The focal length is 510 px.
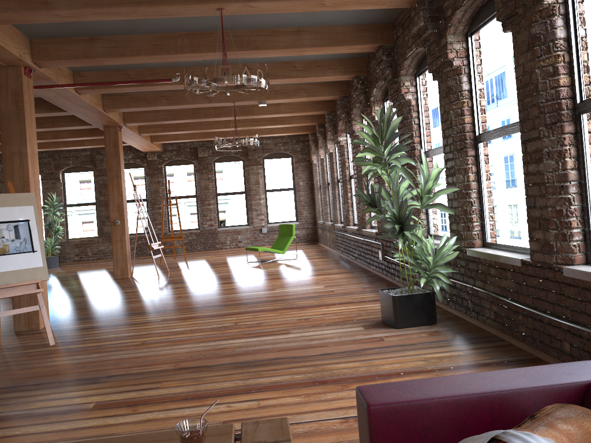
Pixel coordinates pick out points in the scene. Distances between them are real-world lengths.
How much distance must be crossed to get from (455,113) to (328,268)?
16.8 ft

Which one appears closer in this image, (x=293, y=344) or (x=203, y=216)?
(x=293, y=344)

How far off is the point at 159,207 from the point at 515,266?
12.6 meters

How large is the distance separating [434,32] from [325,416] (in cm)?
366

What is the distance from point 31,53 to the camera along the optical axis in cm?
597

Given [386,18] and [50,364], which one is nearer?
[50,364]

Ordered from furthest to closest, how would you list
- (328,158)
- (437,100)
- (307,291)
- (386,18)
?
(328,158) > (307,291) > (386,18) > (437,100)

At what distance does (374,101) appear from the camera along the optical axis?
771cm

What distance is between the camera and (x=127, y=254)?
10343 mm

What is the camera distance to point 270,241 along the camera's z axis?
1541 cm

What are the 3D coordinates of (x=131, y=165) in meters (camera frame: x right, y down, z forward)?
(-4.89, -0.95, 15.22)

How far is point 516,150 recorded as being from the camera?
4102 mm

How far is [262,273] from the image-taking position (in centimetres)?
949

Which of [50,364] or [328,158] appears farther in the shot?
[328,158]

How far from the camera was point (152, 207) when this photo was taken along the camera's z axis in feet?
49.5

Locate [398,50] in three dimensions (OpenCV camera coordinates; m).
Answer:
(1.26, -1.80, 6.23)

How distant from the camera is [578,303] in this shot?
3.18 metres

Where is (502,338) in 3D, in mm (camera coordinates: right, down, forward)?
(1684, 1140, 4149)

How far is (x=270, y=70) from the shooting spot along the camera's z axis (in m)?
7.69

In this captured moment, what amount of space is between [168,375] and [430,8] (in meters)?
4.03

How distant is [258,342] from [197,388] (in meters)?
1.12

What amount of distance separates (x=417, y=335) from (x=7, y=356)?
380 cm

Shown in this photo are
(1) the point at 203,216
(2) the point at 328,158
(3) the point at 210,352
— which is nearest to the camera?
(3) the point at 210,352
